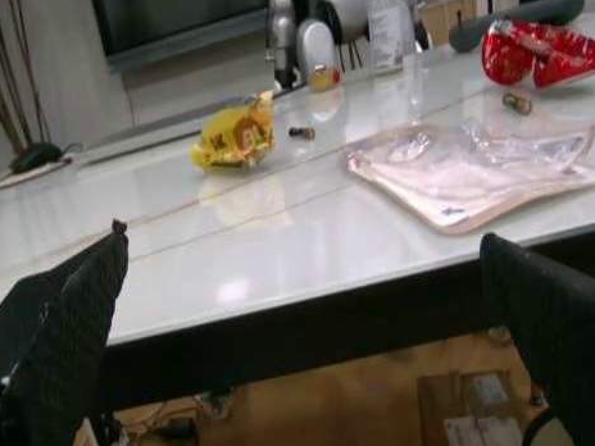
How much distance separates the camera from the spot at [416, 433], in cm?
About 120.8 cm.
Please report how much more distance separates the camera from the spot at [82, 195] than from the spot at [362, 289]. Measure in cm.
About 29.6 cm.
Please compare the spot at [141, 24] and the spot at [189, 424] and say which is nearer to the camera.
The spot at [189, 424].
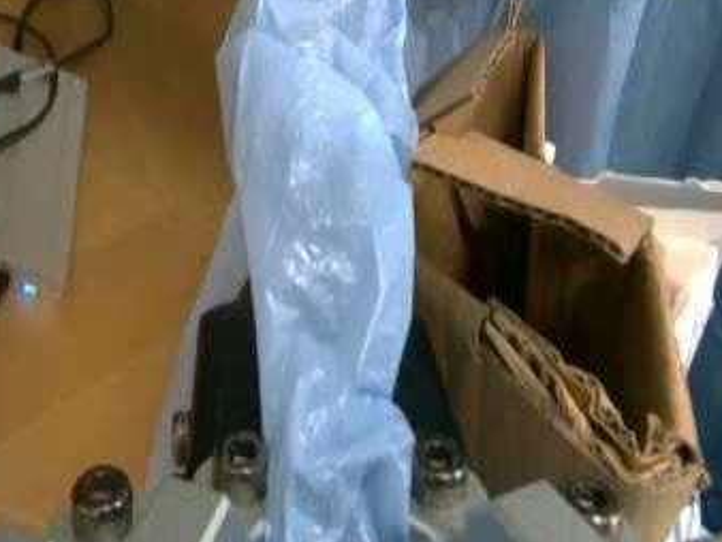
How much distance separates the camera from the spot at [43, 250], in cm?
About 80.1 cm.
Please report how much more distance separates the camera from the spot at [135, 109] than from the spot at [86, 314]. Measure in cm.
About 17.1 cm.
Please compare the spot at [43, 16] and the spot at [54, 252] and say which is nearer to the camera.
The spot at [54, 252].
